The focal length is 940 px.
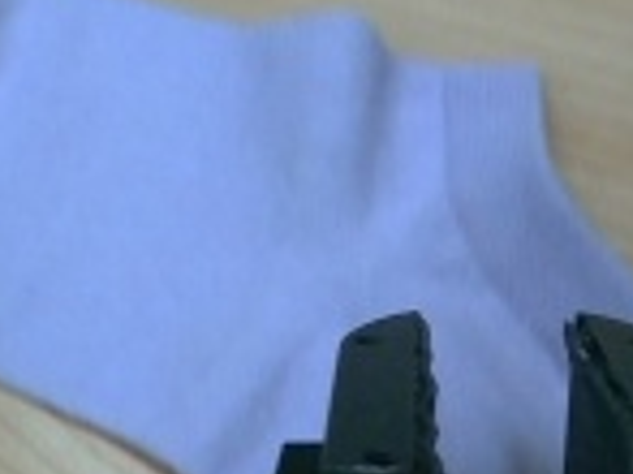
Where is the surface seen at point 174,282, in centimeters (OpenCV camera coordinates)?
(-2.3, 0.8, 15.7)

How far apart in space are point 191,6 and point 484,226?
83mm

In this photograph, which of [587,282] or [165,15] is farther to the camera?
[165,15]

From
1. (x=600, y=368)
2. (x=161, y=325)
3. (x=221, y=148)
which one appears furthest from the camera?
(x=221, y=148)

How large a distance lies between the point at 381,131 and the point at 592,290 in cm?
5.0

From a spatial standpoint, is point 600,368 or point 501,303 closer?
point 600,368

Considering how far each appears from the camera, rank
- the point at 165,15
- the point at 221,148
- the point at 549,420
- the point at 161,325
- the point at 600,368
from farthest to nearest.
the point at 165,15 → the point at 221,148 → the point at 161,325 → the point at 549,420 → the point at 600,368

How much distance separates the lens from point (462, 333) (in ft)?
0.461

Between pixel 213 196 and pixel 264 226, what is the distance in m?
0.012

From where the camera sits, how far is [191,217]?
0.539 feet

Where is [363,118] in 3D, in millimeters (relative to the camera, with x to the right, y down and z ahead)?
(9, -21, 171)

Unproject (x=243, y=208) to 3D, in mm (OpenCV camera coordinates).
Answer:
(-12, -4, 164)

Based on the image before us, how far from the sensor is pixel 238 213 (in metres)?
0.163

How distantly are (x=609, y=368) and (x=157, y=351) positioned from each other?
0.270ft

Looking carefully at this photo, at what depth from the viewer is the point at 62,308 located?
156 millimetres

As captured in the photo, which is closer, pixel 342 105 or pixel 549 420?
pixel 549 420

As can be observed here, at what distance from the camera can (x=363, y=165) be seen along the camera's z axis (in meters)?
0.166

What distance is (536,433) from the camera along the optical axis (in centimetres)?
12.9

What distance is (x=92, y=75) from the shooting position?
0.623 ft

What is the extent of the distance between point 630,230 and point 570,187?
13mm

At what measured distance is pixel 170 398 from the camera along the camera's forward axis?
0.471 feet

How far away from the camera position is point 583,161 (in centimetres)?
15.7

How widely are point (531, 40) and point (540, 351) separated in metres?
0.067
